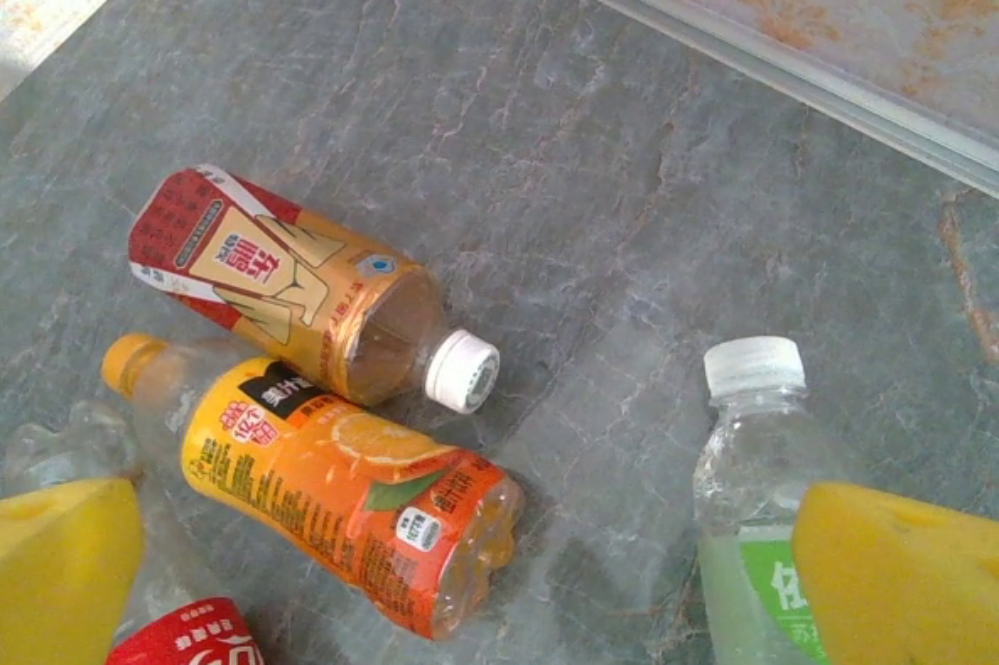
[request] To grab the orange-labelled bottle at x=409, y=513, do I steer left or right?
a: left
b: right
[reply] a
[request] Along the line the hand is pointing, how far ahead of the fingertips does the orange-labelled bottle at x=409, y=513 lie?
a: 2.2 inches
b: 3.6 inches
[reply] b
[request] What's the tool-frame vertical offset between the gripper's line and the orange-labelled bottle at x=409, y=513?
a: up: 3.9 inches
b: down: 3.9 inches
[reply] b
